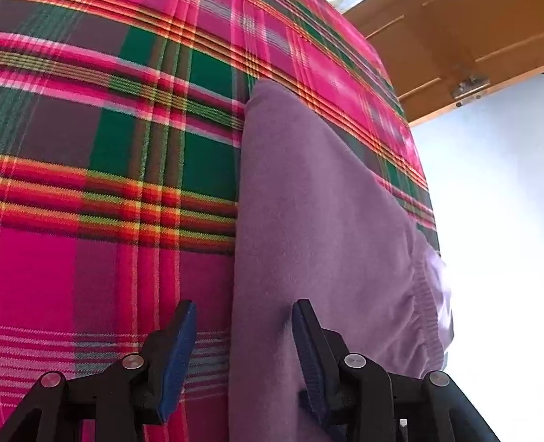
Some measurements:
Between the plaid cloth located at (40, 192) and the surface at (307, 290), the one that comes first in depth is the plaid cloth located at (40, 192).
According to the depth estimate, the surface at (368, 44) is twenty-three inches from the camera.
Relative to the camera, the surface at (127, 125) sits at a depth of five inches.
